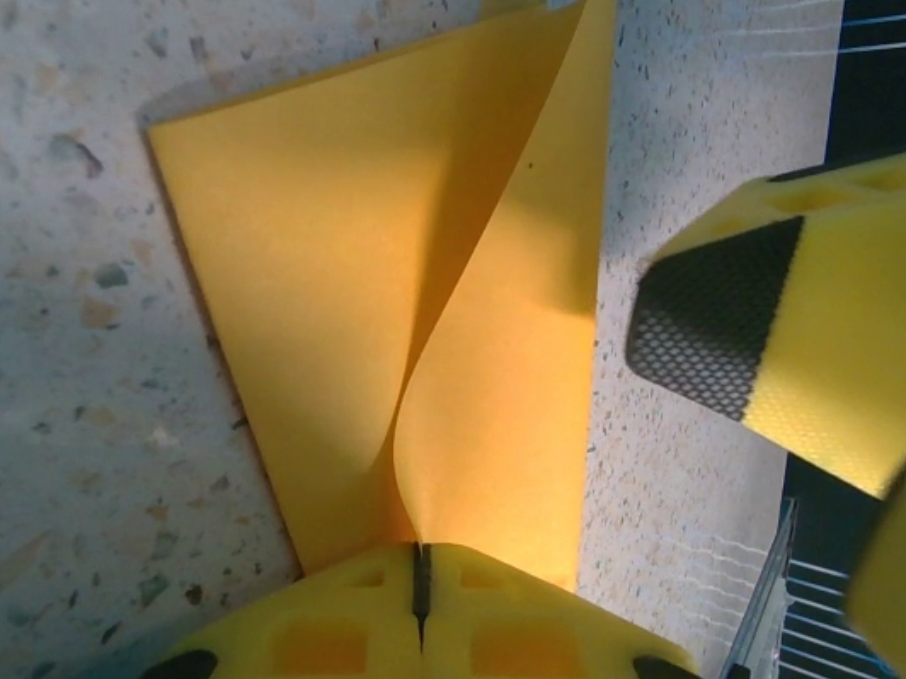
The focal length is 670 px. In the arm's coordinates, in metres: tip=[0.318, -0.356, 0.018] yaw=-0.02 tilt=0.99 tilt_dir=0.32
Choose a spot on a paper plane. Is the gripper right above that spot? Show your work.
Paper plane: pixel (312, 271)
Where the gripper would land: (381, 564)
Gap right in the image ≈ -0.015 m
Gap up in the image ≈ 0.045 m
Image right, in the arm's axes = (cos(yaw), sin(yaw)) = (cos(-0.02), sin(-0.02)) = (1.000, -0.020)
Image up, in the arm's axes = (-sin(yaw), cos(yaw)) = (0.020, 1.000)
Move = gap right · image right + gap up · image up = -0.015 · (1.000, -0.020) + 0.045 · (0.020, 1.000) = (-0.014, 0.045) m
New position = tip + move = (0.318, -0.356) + (-0.014, 0.045) = (0.304, -0.311) m
Length of the move = √((-0.014)² + 0.045²) = 0.047 m
Lined up (within 0.02 m)? 0.047 ≥ 0.02, so no
